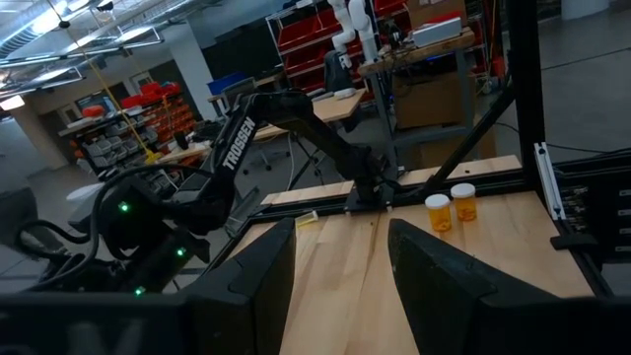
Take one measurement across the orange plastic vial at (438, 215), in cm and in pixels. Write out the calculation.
Physical span ≈ 7.5 cm
Edge pixels: (437, 194), (439, 230)
Span in pixels = √((439 − 437)² + (230 − 194)²) = 36 px
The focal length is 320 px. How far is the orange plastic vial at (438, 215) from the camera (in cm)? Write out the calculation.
Depth = focal length × physical span / span in pixels = 320 × 7.5 / 36 = 66.7 cm
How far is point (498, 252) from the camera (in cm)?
55.7
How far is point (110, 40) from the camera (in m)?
4.965
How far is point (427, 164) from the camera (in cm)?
241.7
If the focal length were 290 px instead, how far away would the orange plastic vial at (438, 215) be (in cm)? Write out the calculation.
Depth = focal length × physical span / span in pixels = 290 × 7.5 / 36 = 60.4 cm
